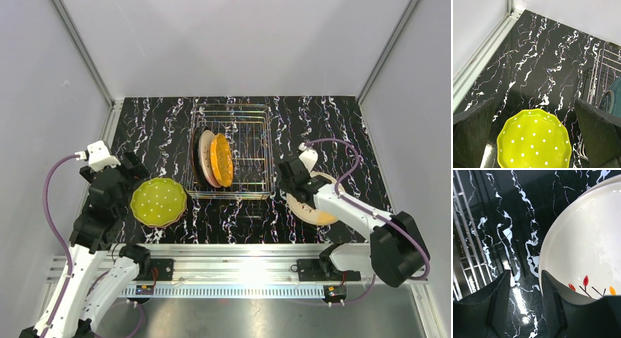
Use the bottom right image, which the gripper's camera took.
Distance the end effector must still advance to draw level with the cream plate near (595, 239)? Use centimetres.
4.9 centimetres in the pointing direction.
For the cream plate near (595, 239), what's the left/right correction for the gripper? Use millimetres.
Estimate: 92 millimetres to the right.
